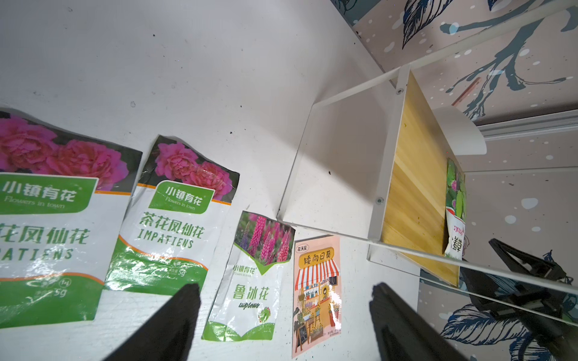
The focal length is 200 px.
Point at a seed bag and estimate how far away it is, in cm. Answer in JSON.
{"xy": [67, 174], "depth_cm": 17.2}
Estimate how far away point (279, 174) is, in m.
0.32
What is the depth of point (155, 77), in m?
0.22
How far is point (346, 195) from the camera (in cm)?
42.6
